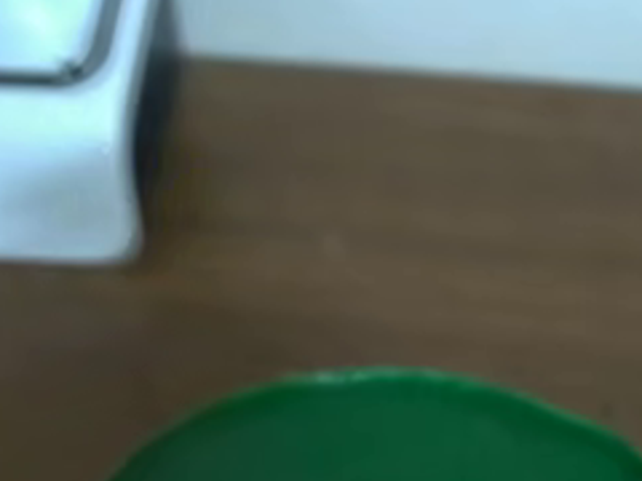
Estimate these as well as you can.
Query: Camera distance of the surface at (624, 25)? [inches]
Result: Approx. 14.4 in
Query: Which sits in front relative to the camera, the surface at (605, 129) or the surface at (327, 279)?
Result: The surface at (327, 279)
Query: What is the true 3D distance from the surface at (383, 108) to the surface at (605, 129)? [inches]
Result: Approx. 3.8 in
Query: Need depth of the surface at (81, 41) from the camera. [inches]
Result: Approx. 12.1 in
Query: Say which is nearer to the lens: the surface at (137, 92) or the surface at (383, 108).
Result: The surface at (137, 92)
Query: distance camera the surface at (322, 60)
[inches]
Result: Approx. 16.0 in
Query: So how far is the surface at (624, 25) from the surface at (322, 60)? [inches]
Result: Approx. 5.4 in
